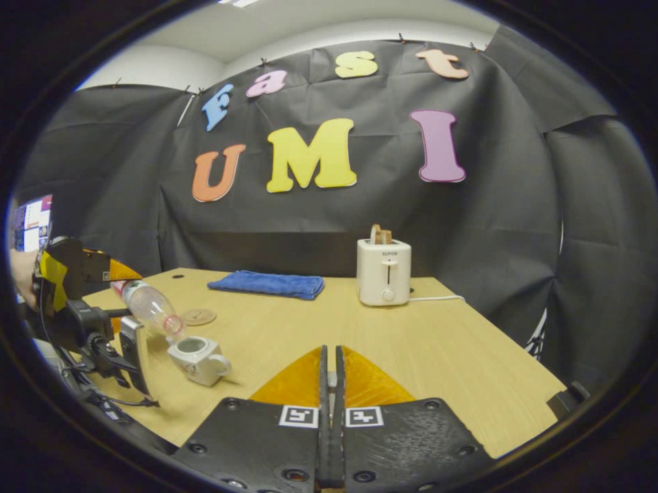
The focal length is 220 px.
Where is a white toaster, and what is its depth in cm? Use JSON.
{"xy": [383, 272], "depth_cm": 49.8}
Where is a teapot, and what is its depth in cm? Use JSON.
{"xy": [196, 356], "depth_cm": 18.8}
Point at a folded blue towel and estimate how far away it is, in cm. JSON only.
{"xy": [268, 283], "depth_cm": 64.4}
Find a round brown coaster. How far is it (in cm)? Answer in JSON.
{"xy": [199, 316], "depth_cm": 41.0}
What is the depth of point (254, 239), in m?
0.827
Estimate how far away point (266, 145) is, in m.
0.802
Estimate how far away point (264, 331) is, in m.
0.390
